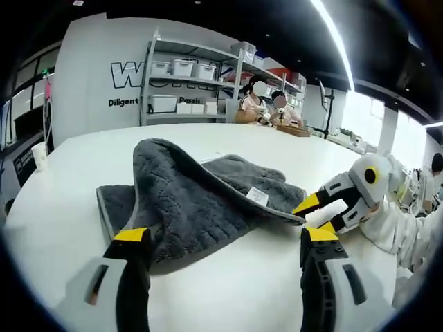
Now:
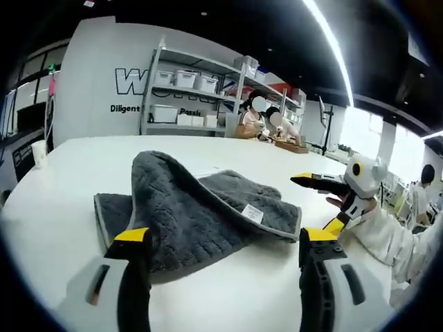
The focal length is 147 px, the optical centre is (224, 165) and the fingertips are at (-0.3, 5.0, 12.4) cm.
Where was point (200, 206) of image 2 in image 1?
[203, 190]
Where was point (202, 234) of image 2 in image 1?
[207, 219]
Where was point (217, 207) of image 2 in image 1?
[221, 191]
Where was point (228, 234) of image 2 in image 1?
[234, 218]
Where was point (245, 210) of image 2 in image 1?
[249, 193]
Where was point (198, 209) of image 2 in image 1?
[202, 194]
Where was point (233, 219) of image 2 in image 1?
[238, 202]
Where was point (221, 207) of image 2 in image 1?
[225, 190]
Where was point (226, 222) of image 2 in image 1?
[231, 205]
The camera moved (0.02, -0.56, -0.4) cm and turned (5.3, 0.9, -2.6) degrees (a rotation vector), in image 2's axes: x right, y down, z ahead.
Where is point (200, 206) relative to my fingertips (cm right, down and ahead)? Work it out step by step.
Same point in image 1: (203, 190)
Lens distortion: small
Corrected for the turn = (203, 190) rotated by (-5.3, -0.9, 2.6) degrees = (199, 203)
Parallax in y = 203 - 206 = -3 px, too small to triangulate
Depth: about 20.1 cm
Right of the camera: about -3.4 cm
Down from the camera: about 5.8 cm
Offset = (right, down, depth) - fingertips = (-3.4, 5.8, 20.1) - (-0.3, 5.0, 12.4) = (-3.1, 0.8, 7.7) cm
Is that point where the fingertips would close? no
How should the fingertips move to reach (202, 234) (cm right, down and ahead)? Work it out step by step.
Same point in image 1: (207, 219)
Lens distortion: small
Corrected for the turn = (207, 219) rotated by (-5.3, -0.9, 2.6) degrees = (201, 234)
Parallax in x = 201 - 202 = -1 px, too small to triangulate
Depth: about 16.3 cm
Right of the camera: about -2.7 cm
Down from the camera: about 8.4 cm
Offset = (right, down, depth) - fingertips = (-2.7, 8.4, 16.3) - (-0.3, 5.0, 12.4) = (-2.4, 3.4, 3.9) cm
Is that point where the fingertips would close? no
